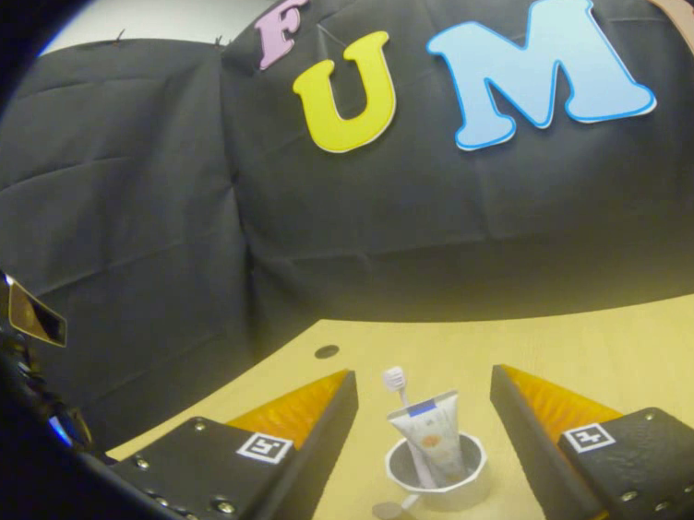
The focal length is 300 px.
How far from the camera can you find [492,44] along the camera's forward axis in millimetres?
323

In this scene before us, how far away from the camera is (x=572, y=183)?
33.5 centimetres

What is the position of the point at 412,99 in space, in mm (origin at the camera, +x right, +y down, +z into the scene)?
(106, -340, 465)

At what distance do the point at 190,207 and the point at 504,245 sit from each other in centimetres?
87.9

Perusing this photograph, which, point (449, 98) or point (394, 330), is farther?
point (394, 330)

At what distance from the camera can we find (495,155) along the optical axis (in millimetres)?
405

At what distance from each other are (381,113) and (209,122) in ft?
2.329

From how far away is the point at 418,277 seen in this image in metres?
0.587

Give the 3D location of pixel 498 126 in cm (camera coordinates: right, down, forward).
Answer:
(23.2, -24.5, 38.2)

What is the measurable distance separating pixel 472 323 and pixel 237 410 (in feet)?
1.524

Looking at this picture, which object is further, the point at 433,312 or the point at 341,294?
the point at 341,294

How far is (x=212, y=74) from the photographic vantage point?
84.2 cm

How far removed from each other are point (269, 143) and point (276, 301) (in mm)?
567

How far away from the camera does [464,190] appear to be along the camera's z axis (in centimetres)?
46.2

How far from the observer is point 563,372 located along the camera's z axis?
277 mm

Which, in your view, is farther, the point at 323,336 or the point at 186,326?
the point at 186,326

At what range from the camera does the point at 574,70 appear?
25.3 cm
